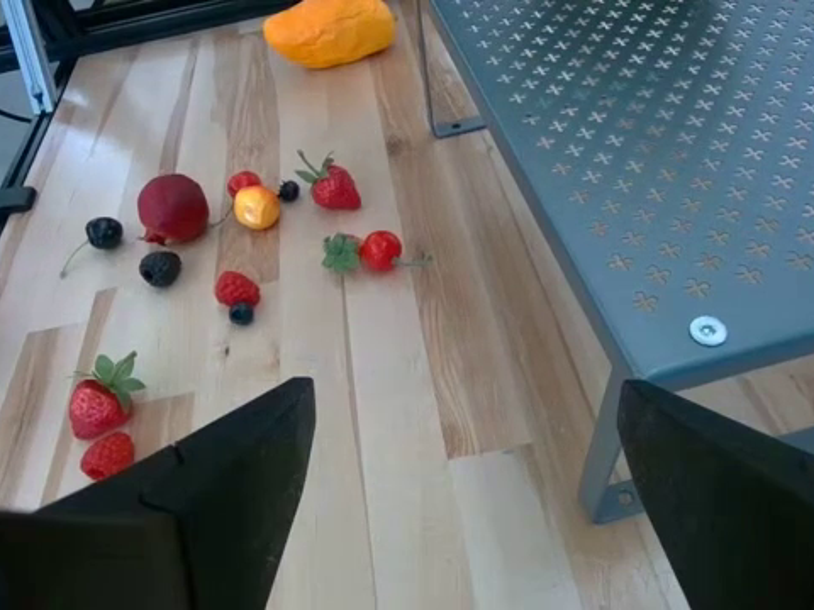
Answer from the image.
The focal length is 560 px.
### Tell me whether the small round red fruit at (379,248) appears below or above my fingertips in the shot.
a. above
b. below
a.

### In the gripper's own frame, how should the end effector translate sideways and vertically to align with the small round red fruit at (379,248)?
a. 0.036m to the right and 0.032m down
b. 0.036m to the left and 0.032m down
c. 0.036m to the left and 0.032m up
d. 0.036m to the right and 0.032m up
b.

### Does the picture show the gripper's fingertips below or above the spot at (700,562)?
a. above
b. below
a.

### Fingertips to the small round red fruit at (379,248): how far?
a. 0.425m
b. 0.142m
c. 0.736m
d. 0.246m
d.

